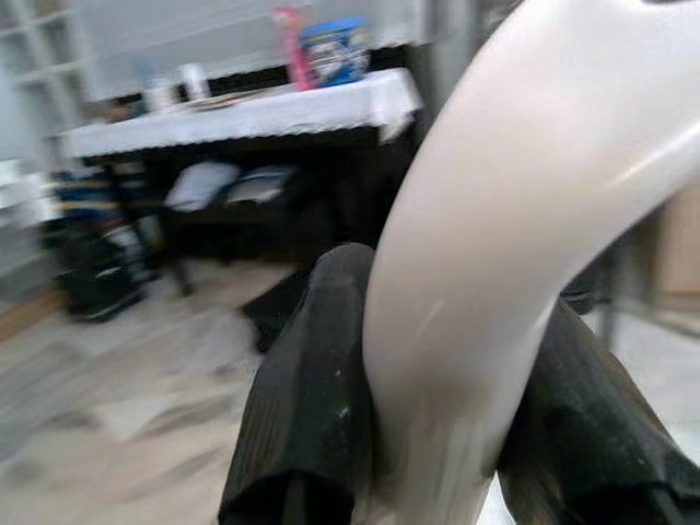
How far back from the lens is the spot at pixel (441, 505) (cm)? 7.0 centimetres
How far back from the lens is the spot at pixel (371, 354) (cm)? 6.1 centimetres
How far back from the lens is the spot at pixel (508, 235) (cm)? 6.4 centimetres
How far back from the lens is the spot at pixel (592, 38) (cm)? 6.1 centimetres
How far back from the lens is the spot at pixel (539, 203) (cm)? 6.2 centimetres
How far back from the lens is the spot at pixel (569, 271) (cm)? 6.8 centimetres
